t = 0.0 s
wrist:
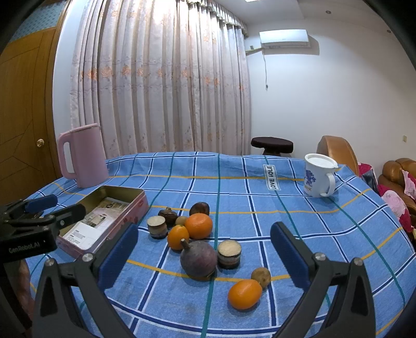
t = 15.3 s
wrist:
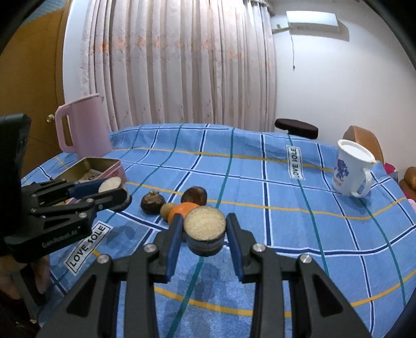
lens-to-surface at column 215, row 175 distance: 32 cm.
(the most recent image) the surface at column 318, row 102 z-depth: 169 cm.
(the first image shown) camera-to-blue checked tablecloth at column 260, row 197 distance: 37 cm.
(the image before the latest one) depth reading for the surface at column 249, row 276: 18 cm.
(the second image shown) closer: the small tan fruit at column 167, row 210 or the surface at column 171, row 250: The surface at column 171, row 250.
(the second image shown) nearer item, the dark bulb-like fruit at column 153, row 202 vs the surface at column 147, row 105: The dark bulb-like fruit at column 153, row 202.
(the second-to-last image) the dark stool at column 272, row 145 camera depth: 192 cm.
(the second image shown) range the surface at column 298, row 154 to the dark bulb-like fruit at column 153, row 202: 33 cm.
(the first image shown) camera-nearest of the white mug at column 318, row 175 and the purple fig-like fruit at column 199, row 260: The purple fig-like fruit.
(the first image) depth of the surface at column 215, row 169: 48 cm.
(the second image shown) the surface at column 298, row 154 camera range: 33 cm.
